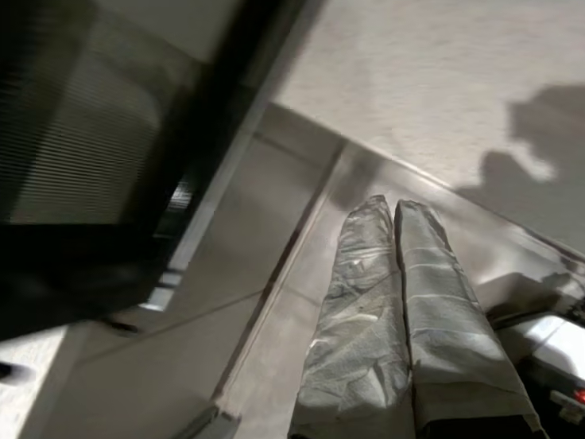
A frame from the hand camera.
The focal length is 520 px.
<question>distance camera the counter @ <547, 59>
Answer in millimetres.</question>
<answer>About 376 mm</answer>
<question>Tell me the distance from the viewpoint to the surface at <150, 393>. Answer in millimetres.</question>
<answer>About 832 mm</answer>
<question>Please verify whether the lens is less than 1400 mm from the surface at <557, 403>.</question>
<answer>Yep</answer>
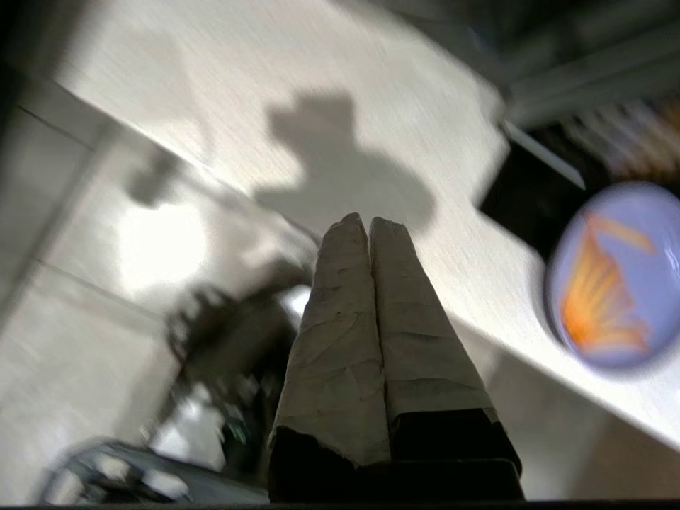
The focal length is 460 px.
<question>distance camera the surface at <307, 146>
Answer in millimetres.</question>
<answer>About 404 mm</answer>
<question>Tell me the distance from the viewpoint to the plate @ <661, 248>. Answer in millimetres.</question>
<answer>About 505 mm</answer>
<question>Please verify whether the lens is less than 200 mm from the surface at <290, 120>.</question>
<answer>Nope</answer>
